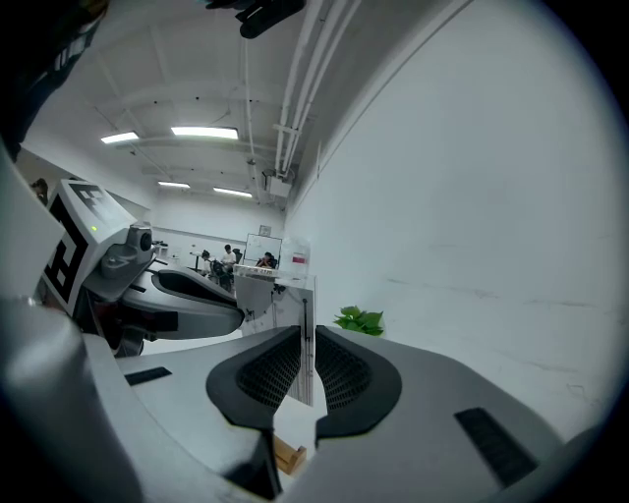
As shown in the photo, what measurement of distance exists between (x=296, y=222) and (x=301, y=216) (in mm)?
379

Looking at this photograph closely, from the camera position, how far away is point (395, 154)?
49.9cm

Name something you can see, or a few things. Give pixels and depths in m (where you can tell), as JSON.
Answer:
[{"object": "card", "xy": [286, 309], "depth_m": 0.112}, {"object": "holder", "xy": [287, 457]}]

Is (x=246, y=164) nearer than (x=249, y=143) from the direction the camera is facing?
No

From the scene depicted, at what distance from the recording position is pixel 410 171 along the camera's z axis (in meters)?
0.43

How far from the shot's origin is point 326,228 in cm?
114.0

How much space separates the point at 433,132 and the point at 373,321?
2.165 feet

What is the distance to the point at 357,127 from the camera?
2.791 ft

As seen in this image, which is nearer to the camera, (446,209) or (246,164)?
(446,209)

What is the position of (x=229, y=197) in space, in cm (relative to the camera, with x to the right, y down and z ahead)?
(-289.8, -181.0, 450.4)

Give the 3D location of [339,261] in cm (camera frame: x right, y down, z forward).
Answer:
(14.4, 6.2, 85.3)

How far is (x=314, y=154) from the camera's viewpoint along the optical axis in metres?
1.99

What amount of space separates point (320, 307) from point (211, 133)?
109.29 inches

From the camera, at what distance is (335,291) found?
2.747 ft

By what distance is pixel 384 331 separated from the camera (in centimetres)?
43.5

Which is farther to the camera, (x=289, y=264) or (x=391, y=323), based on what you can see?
(x=289, y=264)

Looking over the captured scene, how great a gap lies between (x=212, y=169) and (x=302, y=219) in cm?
336.2

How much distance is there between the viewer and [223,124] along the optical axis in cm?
195.2
